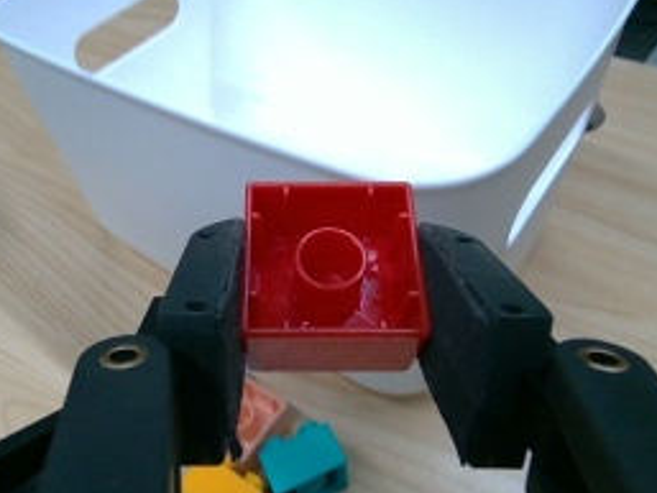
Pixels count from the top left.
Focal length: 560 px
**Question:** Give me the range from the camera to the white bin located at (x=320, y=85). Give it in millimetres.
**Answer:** approximately 385 millimetres

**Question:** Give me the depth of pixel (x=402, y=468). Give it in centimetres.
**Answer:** approximately 24.9 centimetres

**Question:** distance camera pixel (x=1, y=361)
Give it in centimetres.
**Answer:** approximately 29.5 centimetres

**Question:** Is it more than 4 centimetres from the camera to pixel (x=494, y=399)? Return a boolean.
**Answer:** true

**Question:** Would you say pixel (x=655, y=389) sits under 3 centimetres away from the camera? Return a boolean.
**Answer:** false

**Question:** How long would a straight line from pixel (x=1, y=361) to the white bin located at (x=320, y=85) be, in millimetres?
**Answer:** approximately 265 millimetres

